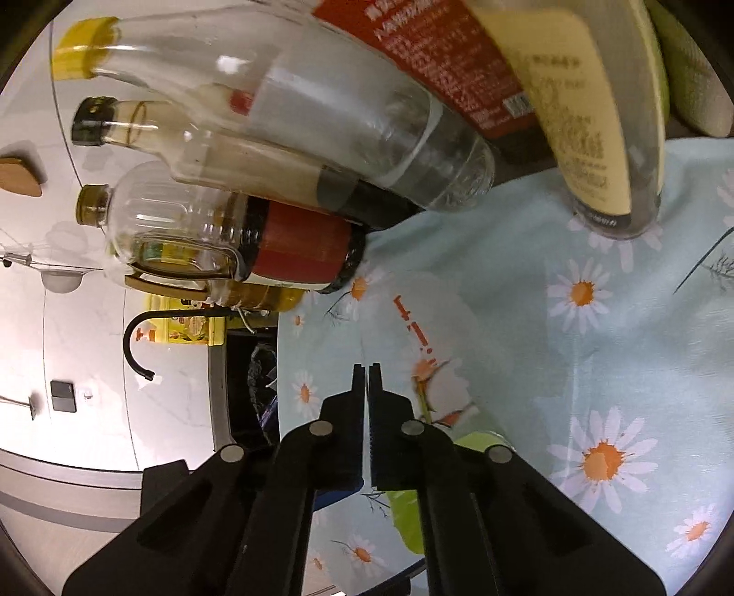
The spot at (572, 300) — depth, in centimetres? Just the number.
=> 11.5
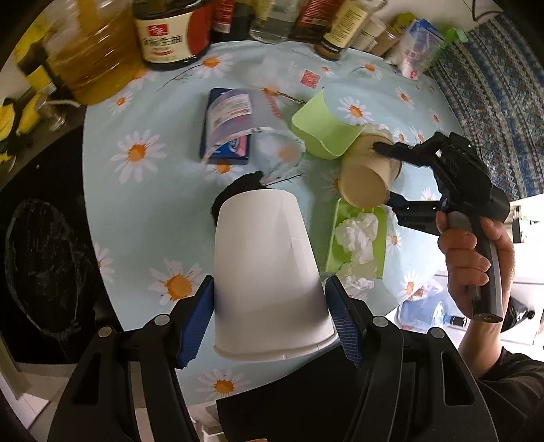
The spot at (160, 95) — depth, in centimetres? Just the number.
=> 19.6
